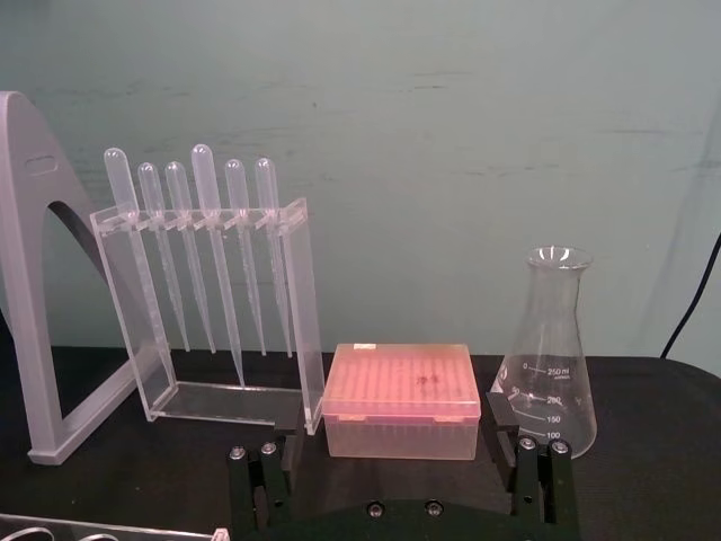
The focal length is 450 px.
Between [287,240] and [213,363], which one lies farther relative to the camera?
[213,363]

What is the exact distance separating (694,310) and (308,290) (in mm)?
745

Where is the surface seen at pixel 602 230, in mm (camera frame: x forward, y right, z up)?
(718, 395, 67)

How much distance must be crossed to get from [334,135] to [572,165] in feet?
1.222

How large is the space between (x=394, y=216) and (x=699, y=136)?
18.24 inches

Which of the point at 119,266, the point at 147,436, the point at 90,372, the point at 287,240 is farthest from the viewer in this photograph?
the point at 90,372

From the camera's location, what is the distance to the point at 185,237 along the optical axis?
332mm

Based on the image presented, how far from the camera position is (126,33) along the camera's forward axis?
2.203ft

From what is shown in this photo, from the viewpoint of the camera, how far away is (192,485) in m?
0.330

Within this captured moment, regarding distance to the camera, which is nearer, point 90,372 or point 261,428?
point 261,428

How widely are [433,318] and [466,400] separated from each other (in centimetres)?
48.6

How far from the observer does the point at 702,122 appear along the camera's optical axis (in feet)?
2.097

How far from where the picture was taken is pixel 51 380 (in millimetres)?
347

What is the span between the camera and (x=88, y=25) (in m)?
0.673

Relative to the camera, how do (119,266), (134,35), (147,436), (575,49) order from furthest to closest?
1. (134,35)
2. (575,49)
3. (147,436)
4. (119,266)

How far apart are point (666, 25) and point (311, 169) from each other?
536mm

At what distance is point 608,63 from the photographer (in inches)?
24.45

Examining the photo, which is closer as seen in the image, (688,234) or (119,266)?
(119,266)

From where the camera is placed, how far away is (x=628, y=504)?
302 mm

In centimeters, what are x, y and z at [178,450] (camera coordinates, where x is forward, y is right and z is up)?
(36.5, -15.0, -14.8)

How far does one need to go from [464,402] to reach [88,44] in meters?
0.761

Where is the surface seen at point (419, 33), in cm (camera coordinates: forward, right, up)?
(62.7, 8.5, 33.9)

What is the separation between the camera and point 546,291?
1.021 ft
